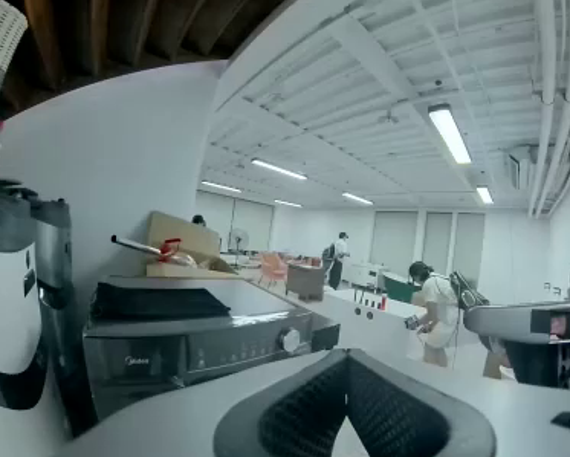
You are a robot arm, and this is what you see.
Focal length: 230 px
Estimate the distance between the camera and the machine at (197, 337).

0.49 metres

How far does the surface at (479, 259) sit from the machine at (197, 337)?

5.84 metres

The surface at (497, 205) — depth?

3.83 metres

